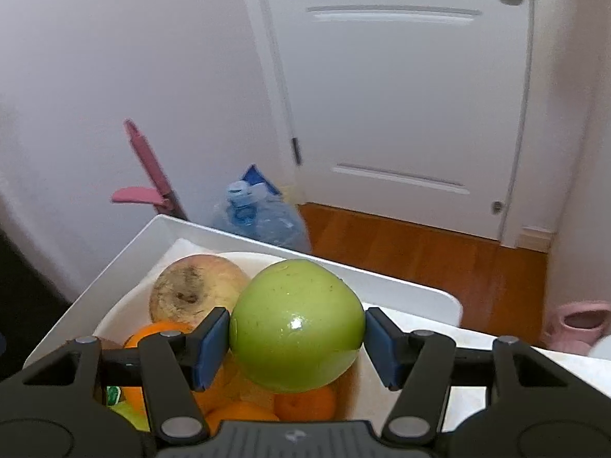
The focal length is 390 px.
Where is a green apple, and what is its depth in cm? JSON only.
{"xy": [295, 334], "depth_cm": 11.7}
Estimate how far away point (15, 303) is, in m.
0.500
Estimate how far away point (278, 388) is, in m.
0.124
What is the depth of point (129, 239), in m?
0.896
